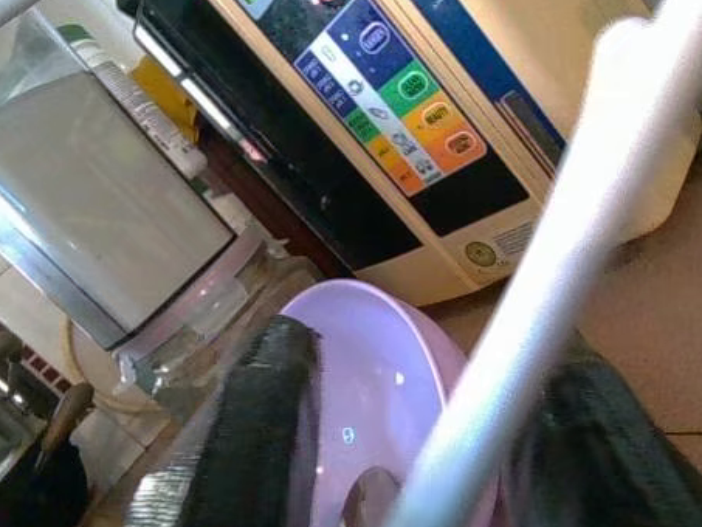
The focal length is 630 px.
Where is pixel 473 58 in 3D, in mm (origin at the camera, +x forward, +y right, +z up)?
(292, 56, 94)

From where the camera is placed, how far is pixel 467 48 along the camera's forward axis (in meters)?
0.29

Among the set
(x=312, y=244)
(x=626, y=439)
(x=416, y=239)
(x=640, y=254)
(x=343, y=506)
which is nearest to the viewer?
(x=626, y=439)

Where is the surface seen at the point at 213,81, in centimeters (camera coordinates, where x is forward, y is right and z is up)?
(41.7, -9.1, 11.9)

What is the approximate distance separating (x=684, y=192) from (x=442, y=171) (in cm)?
13.5

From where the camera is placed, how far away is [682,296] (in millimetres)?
283

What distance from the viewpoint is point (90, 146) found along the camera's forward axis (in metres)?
0.37

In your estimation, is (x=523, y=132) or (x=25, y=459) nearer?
(x=523, y=132)

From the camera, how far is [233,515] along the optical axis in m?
0.06

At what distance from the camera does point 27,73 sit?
0.36 m

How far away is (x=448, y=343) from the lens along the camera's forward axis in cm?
23.1

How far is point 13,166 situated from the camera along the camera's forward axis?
0.35m

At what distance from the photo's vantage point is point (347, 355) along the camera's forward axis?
0.944 ft

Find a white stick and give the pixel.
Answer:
(543, 262)

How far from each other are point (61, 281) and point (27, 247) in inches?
1.07

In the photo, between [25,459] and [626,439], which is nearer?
[626,439]

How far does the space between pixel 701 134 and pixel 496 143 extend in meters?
0.14

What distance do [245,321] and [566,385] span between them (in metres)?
0.31
